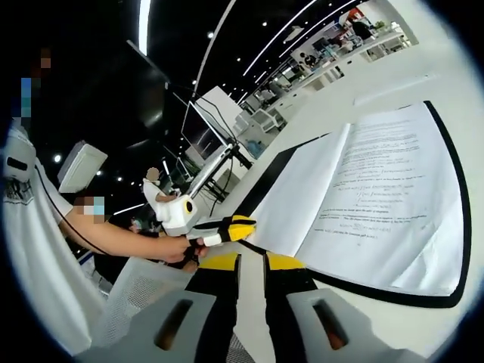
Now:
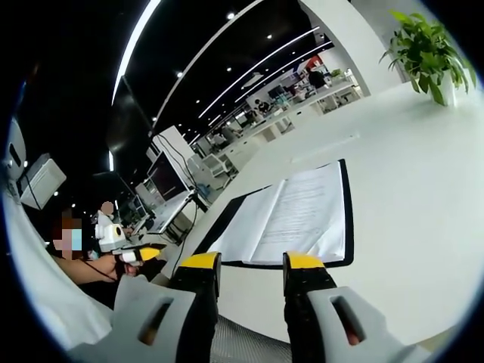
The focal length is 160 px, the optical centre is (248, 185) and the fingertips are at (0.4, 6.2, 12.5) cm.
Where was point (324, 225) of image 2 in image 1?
[434, 213]
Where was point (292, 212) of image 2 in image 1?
[371, 174]
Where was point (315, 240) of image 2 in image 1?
[420, 247]
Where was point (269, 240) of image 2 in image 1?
[331, 227]
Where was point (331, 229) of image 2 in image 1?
[446, 225]
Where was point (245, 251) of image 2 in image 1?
[287, 238]
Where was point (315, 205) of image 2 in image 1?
[411, 165]
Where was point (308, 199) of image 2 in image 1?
[397, 153]
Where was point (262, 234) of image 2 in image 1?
[318, 210]
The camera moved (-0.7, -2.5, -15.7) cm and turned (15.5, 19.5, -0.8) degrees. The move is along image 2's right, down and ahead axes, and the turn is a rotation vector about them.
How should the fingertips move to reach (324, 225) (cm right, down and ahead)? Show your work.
In image 1: (434, 213)
Lens distortion: significant, but it mostly cancels in the depth
Corrected for the turn = (434, 213) rotated by (-15.5, -19.5, 0.8) degrees = (347, 249)
Parallax in y = 249 - 225 = 24 px
Pixels from centre = 249 - 185 = 64 px
Depth = (focal length · move down - pixels from centre · move ahead) / parallax = (160 · (-2.5) - 64 · (-15.7)) / 24 = (-400 - (-1004.8)) / 24 = 604.8 / 24 = 25.2 cm
Right of the camera ≈ 13.2 cm
Down from the camera ≈ 7.2 cm
Offset = (right, down, depth) - fingertips = (13.2, 7.2, 25.2) - (0.4, 6.2, 12.5) = (12.8, 1.0, 12.7) cm
Between the fingers? no
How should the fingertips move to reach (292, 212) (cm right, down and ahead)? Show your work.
In image 1: (371, 174)
Lens distortion: too large to triangulate
Depth by eye ≈ 34.7 cm
Right of the camera ≈ 9.8 cm
Down from the camera ≈ 6.1 cm
Offset = (right, down, depth) - fingertips = (9.8, 6.1, 34.7) - (0.4, 6.2, 12.5) = (9.4, -0.1, 22.2) cm
Between the fingers? no
